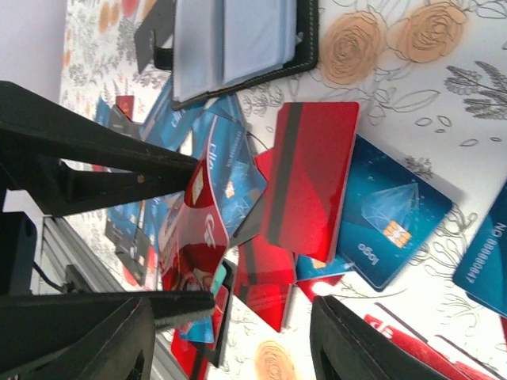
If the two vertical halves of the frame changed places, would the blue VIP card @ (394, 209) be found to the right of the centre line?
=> no
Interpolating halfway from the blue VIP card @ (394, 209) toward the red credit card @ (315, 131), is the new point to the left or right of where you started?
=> left
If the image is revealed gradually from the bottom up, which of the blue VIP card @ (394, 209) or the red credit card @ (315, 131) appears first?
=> the blue VIP card
